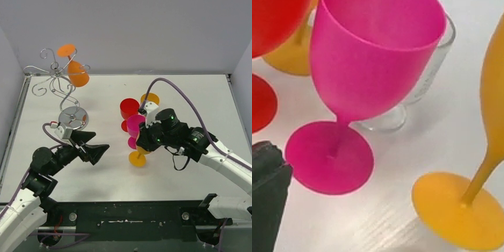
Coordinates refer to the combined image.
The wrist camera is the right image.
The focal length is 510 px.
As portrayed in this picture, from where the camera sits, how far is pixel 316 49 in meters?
0.317

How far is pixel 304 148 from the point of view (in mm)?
435

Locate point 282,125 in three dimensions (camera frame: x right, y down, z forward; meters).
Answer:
(-0.079, -0.002, 0.448)

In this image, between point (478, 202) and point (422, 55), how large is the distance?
11.8cm

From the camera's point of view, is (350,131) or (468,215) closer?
(468,215)

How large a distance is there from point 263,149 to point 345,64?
16.8 cm

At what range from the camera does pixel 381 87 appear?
0.316 meters

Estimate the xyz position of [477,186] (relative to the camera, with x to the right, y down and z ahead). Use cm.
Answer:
(6.8, 4.1, 33.6)

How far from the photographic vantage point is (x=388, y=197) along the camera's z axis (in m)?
0.430

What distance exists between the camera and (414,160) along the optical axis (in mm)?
463

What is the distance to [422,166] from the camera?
0.462m

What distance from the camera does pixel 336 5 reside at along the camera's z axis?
34.2cm

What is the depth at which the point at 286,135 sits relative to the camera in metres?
0.442

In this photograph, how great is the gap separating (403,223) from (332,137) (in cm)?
9.7

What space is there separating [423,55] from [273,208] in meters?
0.180
